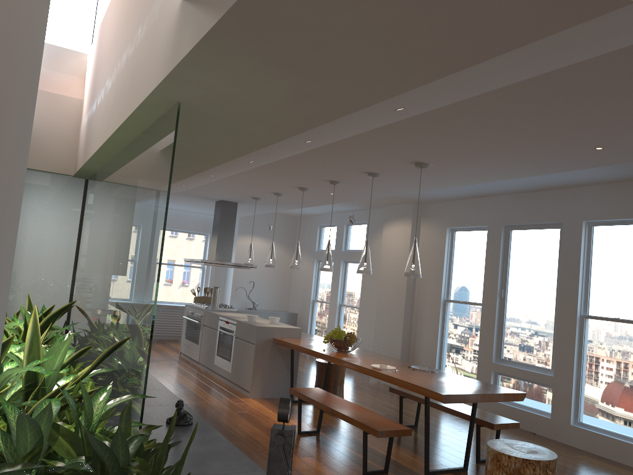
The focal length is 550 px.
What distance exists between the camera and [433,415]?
6.37 m

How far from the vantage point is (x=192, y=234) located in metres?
11.1

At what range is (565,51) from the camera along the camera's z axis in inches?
83.1

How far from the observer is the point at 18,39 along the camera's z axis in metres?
1.78

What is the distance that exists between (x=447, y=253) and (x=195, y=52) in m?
6.01

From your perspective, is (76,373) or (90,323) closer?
(76,373)

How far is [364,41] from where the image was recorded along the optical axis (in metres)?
1.90

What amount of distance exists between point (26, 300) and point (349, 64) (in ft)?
14.8

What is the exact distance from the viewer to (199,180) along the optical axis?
19.6 ft

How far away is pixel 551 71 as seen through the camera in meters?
2.61

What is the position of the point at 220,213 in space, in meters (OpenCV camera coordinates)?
(-1.49, -0.37, 8.52)

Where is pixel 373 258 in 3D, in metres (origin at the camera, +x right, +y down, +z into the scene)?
(0.94, 0.35, 9.04)

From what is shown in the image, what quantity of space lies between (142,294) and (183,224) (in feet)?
26.7

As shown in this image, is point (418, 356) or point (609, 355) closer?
point (609, 355)

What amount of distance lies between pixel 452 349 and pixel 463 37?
610 centimetres

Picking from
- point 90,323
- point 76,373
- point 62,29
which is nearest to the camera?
point 76,373

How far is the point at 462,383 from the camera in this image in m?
4.50

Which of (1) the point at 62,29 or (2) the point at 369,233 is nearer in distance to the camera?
(1) the point at 62,29

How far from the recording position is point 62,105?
226 inches

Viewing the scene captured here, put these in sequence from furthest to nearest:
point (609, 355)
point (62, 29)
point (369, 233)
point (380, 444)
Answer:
point (369, 233), point (62, 29), point (609, 355), point (380, 444)

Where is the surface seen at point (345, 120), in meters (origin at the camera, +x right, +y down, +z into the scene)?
(0.16, -0.64, 3.00)

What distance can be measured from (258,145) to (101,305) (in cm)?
173

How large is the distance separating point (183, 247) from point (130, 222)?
303 inches
